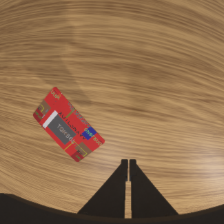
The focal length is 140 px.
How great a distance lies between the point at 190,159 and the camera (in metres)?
0.152

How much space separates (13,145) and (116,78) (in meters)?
0.192

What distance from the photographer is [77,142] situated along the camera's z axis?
162 mm

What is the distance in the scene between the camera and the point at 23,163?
7.55 inches

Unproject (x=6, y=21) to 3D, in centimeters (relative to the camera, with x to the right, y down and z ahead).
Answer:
(-15.3, -12.6, 12.6)

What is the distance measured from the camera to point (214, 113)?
0.131m

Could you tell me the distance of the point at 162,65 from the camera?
12.5 centimetres

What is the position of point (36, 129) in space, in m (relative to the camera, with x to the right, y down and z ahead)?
(-0.101, 0.023, 0.166)

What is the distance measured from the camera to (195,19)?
0.104 meters

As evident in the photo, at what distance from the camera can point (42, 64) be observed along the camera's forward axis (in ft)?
0.456

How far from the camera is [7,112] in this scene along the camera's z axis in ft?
0.542

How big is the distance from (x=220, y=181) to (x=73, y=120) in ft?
0.820

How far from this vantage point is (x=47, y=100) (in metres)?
0.150

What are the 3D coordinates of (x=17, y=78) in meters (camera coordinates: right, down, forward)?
(-0.124, -0.043, 0.148)
